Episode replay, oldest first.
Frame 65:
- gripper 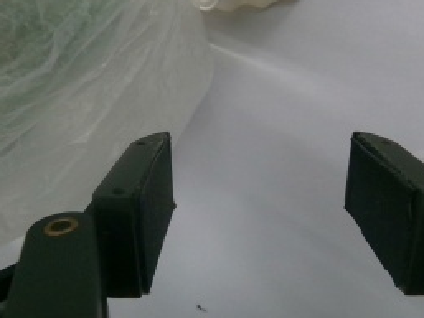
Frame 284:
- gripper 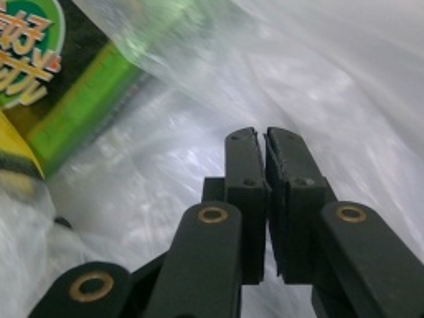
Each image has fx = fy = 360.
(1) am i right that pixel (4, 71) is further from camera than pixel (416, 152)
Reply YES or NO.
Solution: YES
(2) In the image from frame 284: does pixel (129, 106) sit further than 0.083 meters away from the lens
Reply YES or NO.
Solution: YES
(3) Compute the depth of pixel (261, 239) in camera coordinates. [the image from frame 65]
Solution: 0.157 meters
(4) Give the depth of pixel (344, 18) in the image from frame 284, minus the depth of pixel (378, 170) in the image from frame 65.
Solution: 0.032 meters
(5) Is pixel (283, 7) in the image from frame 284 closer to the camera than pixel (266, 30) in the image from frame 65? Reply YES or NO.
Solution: YES
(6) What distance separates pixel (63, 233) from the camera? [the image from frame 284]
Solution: 0.103 meters
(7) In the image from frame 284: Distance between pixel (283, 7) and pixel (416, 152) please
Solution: 0.067 meters
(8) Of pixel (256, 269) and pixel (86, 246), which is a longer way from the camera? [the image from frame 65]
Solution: pixel (256, 269)
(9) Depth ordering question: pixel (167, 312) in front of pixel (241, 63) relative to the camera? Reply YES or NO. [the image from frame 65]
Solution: YES
